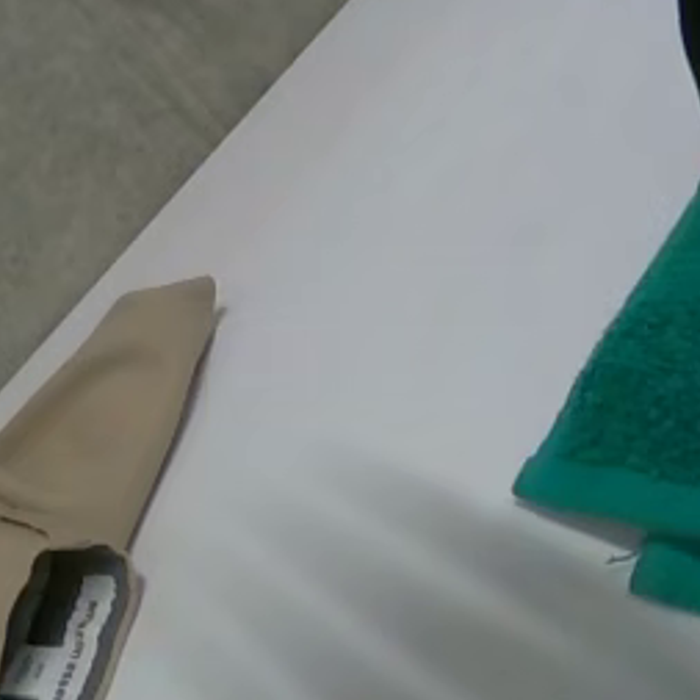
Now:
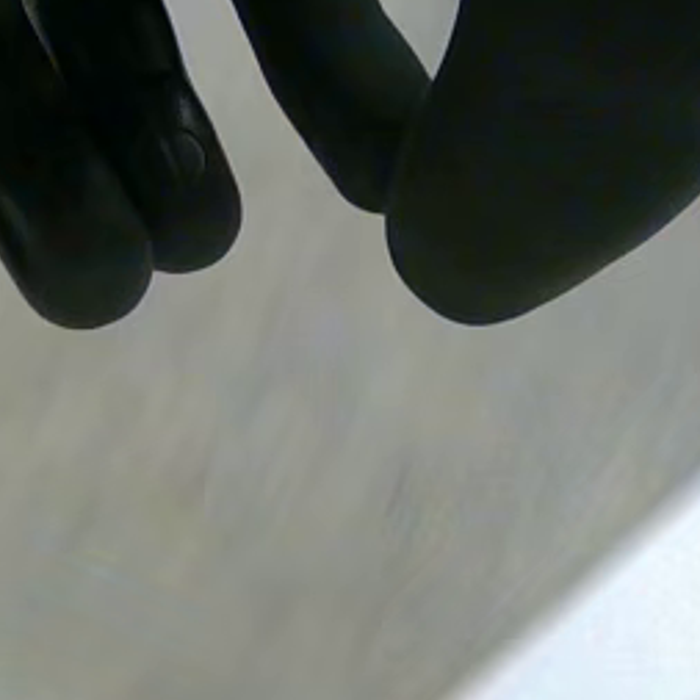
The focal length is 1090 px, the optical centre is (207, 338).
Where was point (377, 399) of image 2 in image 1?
out of view
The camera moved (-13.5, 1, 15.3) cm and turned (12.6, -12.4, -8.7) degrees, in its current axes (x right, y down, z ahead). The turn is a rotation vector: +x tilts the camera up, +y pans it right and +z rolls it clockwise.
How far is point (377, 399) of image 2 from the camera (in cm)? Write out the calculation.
Same point in image 1: out of view, so can't triangulate
Depth by eye: about 53.3 cm
